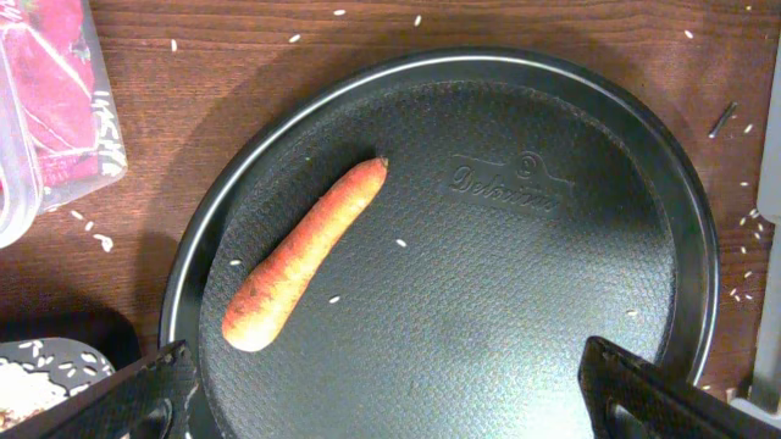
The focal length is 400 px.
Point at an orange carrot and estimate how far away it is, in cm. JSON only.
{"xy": [305, 249], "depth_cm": 21.8}
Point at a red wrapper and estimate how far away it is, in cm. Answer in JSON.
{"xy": [50, 99], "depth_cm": 18.7}
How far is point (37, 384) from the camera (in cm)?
22.2
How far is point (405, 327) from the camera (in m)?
0.257
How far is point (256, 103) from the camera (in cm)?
21.6
